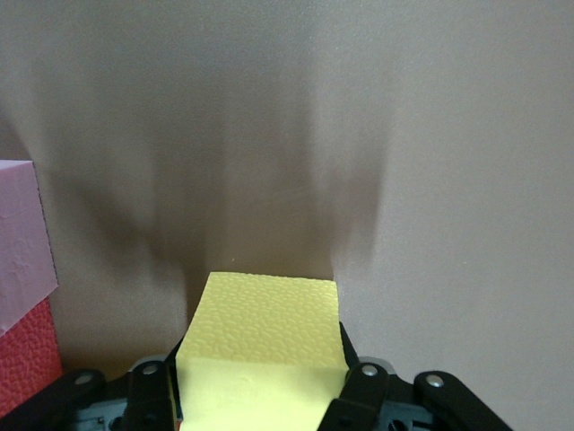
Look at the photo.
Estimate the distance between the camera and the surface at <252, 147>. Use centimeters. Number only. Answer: 14.6
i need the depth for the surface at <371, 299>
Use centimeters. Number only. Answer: 17.3
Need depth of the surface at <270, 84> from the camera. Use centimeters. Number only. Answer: 13.9
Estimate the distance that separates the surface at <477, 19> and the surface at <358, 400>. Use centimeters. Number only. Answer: 14.6
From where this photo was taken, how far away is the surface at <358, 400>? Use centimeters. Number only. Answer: 9.3
